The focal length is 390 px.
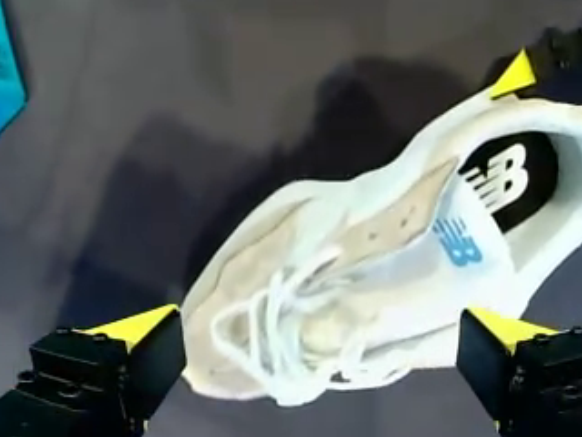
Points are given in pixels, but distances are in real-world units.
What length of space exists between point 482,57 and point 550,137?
74 mm

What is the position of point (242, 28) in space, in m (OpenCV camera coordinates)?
(-0.034, -0.124, 0.231)

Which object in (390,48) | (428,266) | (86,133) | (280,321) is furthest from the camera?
(86,133)

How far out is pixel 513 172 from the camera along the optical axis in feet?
0.636

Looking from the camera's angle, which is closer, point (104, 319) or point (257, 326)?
point (257, 326)

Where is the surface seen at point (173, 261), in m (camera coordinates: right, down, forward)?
(-0.085, 0.032, 0.272)

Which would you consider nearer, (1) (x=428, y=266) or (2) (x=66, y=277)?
(1) (x=428, y=266)

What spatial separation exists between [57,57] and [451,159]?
11.53 inches

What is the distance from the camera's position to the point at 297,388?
0.178m

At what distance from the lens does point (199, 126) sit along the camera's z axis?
248mm

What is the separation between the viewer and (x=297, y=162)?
24.7cm

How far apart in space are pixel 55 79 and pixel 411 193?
10.92 inches

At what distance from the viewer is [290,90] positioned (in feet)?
0.778

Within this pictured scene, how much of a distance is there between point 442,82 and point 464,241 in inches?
5.02

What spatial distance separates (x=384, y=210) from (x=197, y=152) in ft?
0.478

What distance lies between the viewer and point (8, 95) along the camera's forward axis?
235mm

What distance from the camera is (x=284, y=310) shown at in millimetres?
177

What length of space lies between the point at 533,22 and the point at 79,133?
0.348m

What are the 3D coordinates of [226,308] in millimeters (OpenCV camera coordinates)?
(-33, 47, 193)

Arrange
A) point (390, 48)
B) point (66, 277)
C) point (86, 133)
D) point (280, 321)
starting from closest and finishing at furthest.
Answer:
point (280, 321), point (390, 48), point (86, 133), point (66, 277)

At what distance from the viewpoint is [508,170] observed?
19.4 cm

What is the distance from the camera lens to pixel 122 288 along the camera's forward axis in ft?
0.926
